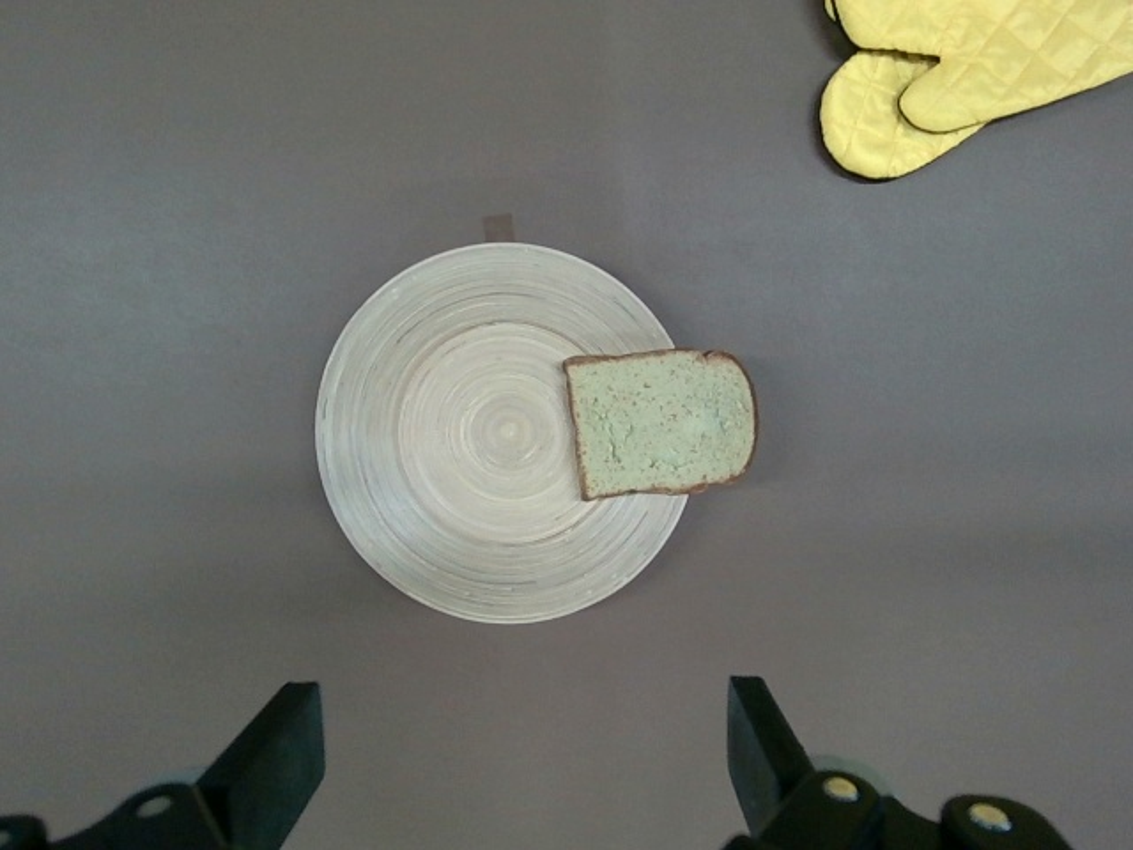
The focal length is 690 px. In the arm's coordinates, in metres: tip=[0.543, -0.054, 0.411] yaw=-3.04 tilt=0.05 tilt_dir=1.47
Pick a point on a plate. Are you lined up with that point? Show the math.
Plate: pixel (443, 420)
Going straight down, the gripper lands at: (564, 441)
Error right in the picture ≈ -0.099 m
Error up in the picture ≈ 0.020 m
Picture right, in the arm's axes = (cos(yaw), sin(yaw)) = (cos(-3.04), sin(-3.04)) = (-0.995, -0.101)
Picture up, in the arm's axes = (-sin(yaw), cos(yaw)) = (0.101, -0.995)
Move = error right × picture right + error up × picture up = -0.099 × (-0.995, -0.101) + 0.020 × (0.101, -0.995) = (0.101, -0.010) m
New position = tip + move = (0.543, -0.054) + (0.101, -0.010) = (0.644, -0.064) m
Length of the move = √(0.101² + (-0.010)²) = 0.101 m
Lined up (within 0.02 m)? 0.101 ≥ 0.02, so no
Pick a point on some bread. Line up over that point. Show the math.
Bread: pixel (666, 420)
Going straight down, the gripper lands at: (564, 441)
Error right in the picture ≈ 0.078 m
Error up in the picture ≈ 0.020 m
Picture right, in the arm's axes = (cos(yaw), sin(yaw)) = (cos(-3.04), sin(-3.04)) = (-0.995, -0.101)
Picture up, in the arm's axes = (-sin(yaw), cos(yaw)) = (0.101, -0.995)
Move = error right × picture right + error up × picture up = 0.078 × (-0.995, -0.101) + 0.020 × (0.101, -0.995) = (-0.076, -0.028) m
New position = tip + move = (0.543, -0.054) + (-0.076, -0.028) = (0.467, -0.082) m
Length of the move = √((-0.076)² + (-0.028)²) = 0.081 m
Lined up before moving (within 0.02 m)? 0.081 ≥ 0.02, so no
